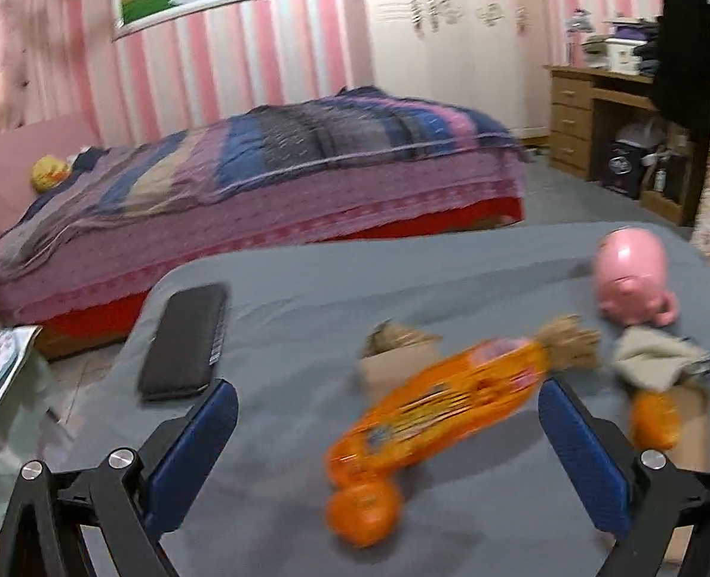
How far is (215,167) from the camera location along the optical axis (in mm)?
1041

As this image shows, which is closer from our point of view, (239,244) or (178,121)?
(239,244)

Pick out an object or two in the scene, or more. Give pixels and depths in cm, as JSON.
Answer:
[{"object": "pink pig-shaped mug", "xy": [634, 276], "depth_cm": 24.8}, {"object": "orange snack wrapper", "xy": [440, 407], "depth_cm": 22.2}, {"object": "black flat case", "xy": [186, 344], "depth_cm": 32.9}, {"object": "bed", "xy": [267, 180], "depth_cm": 102.9}]

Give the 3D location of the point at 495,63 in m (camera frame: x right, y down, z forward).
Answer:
(1.043, -1.727, 2.297)

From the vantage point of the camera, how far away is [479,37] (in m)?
2.173

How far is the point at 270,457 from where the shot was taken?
23.7 centimetres

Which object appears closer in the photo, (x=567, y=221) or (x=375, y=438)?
(x=375, y=438)

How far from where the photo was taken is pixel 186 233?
103.4 cm

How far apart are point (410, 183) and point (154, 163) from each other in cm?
104.4

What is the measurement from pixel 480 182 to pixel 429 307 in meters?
1.010

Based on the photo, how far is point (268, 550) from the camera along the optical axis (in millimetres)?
179

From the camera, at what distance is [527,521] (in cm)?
16.8

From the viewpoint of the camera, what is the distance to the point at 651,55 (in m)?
1.123

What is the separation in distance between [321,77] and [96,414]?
2.990 metres

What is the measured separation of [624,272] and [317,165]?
3.060 feet

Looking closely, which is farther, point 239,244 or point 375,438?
point 239,244

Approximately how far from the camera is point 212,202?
101.3 centimetres

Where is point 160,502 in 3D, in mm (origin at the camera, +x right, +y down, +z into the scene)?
(-44, 47, 63)
